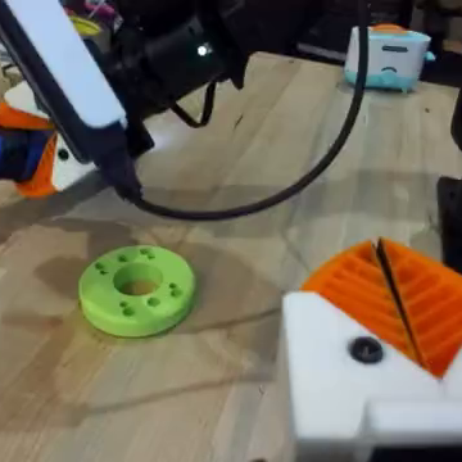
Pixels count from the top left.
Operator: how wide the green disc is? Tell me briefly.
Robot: The green disc has a width of 8.6cm.
